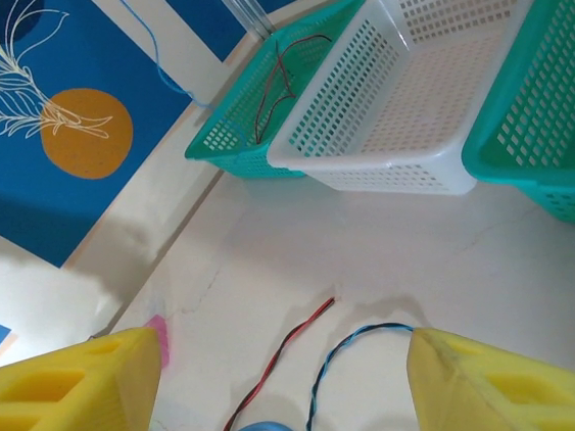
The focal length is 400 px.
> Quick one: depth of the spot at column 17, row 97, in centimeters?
The spot at column 17, row 97 has a depth from the camera of 64.0 cm.
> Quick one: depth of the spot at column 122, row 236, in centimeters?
The spot at column 122, row 236 has a depth from the camera of 77.2 cm.
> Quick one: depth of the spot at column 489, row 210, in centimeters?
The spot at column 489, row 210 has a depth from the camera of 38.6 cm.
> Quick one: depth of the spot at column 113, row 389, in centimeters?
The spot at column 113, row 389 has a depth from the camera of 7.1 cm.
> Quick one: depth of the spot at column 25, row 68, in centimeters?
The spot at column 25, row 68 has a depth from the camera of 64.1 cm.
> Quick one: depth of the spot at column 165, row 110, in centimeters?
The spot at column 165, row 110 has a depth from the camera of 79.3 cm.
